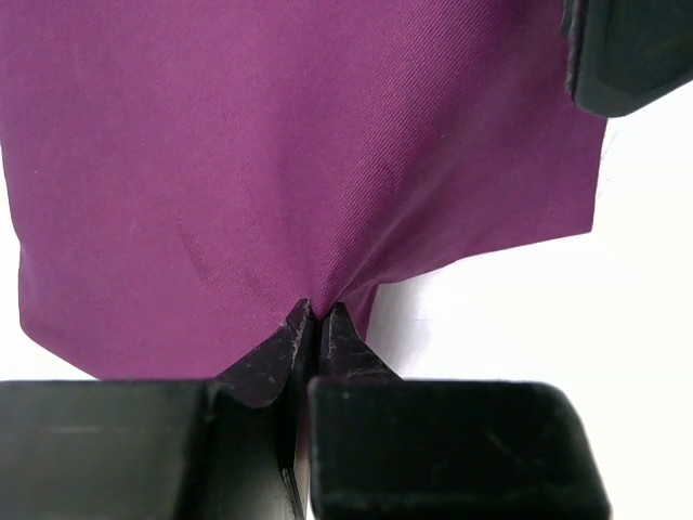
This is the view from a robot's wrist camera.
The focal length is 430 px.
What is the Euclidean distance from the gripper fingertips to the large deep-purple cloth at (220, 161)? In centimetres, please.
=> 7.0 centimetres.
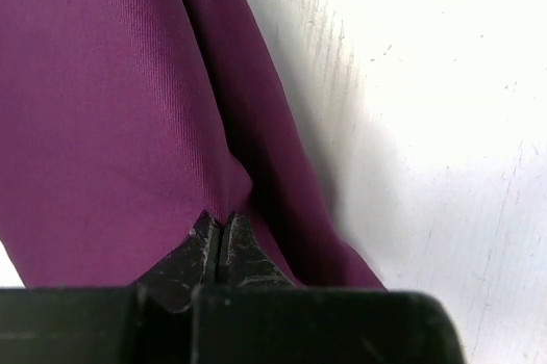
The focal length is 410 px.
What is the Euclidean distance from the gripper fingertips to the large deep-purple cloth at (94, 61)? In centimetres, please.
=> 8.6 centimetres.
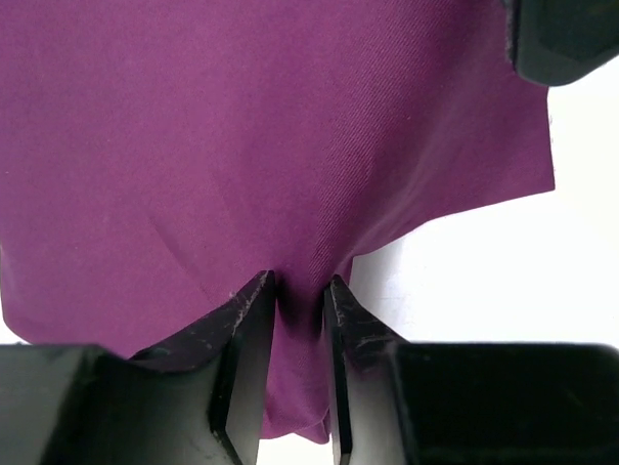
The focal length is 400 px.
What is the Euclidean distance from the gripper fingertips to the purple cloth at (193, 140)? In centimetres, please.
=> 6.8 centimetres.
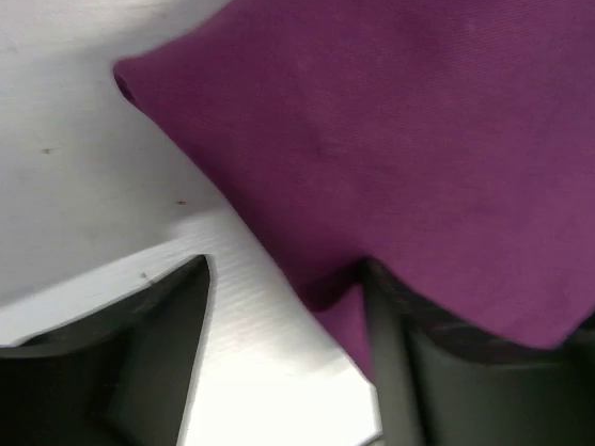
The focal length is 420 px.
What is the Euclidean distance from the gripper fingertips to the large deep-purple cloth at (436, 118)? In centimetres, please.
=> 8.4 centimetres.
